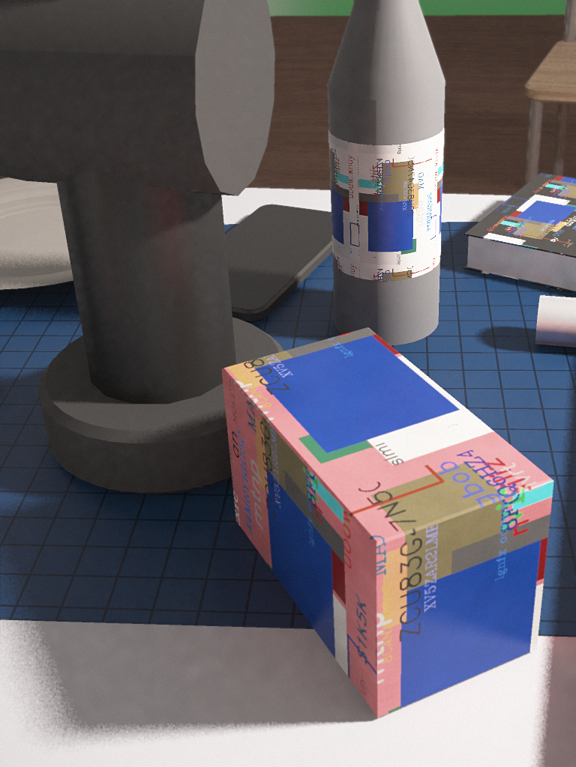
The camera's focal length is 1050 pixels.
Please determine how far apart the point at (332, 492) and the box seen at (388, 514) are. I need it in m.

0.022

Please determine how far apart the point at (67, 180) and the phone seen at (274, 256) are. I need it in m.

0.253

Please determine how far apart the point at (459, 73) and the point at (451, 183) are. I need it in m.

1.152

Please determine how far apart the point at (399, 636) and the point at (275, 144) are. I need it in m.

3.145

